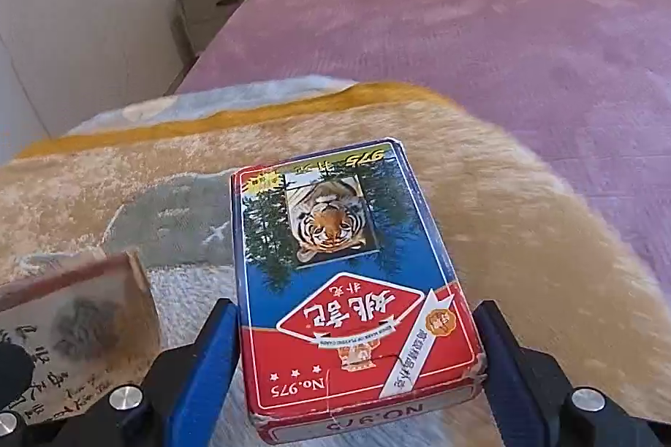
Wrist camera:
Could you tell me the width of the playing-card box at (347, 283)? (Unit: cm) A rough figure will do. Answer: 6 centimetres.
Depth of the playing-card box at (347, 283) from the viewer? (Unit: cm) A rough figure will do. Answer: 12 centimetres.
